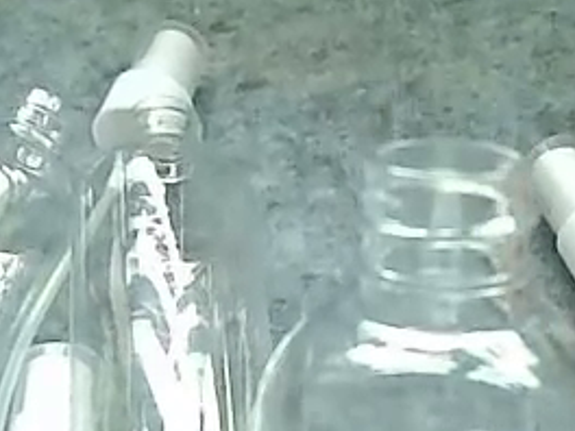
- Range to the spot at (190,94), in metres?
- 0.274 m, roughly.
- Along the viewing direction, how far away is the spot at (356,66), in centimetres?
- I'd say 29.0 cm.
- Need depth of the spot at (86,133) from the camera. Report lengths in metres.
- About 0.287 m.
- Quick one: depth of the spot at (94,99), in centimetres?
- Looks like 29.5 cm.
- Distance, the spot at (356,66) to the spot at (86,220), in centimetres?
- Somewhere around 8.8 cm.
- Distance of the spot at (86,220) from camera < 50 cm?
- Yes
